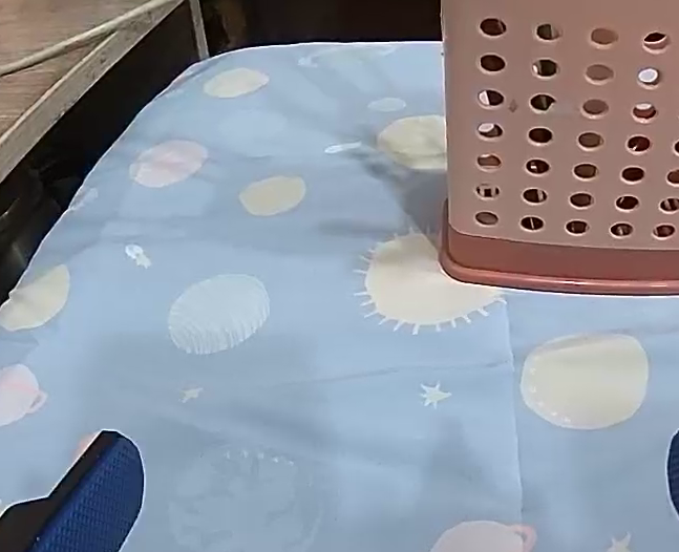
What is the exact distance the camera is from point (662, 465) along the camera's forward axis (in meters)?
0.20

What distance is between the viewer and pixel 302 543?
8.11 inches

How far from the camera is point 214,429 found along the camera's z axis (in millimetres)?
242

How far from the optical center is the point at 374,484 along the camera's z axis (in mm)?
219

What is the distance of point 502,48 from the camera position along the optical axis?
0.21 meters

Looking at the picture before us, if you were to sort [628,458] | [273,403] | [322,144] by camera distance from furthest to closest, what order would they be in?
1. [322,144]
2. [273,403]
3. [628,458]

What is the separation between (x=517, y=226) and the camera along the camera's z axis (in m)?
0.26

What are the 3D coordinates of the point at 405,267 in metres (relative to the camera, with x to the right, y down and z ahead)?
(0.030, -0.004, 0.295)

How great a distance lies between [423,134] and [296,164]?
7.7cm

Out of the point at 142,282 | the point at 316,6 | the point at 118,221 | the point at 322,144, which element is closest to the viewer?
the point at 142,282

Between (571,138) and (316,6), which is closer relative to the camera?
(571,138)

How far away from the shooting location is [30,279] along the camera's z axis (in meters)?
0.32

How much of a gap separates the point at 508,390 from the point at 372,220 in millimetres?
118

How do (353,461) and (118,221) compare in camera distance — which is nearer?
(353,461)

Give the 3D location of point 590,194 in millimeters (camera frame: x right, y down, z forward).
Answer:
(99, -32, 241)

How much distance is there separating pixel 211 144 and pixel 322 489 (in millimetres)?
239

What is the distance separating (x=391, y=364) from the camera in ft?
0.84

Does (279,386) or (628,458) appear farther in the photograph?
(279,386)

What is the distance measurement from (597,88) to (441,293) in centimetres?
11.3

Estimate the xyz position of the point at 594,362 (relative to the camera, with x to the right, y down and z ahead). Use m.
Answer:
(0.101, 0.036, 0.242)

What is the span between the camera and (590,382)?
0.23 metres

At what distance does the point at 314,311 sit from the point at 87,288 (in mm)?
118

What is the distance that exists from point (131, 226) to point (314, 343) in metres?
0.14
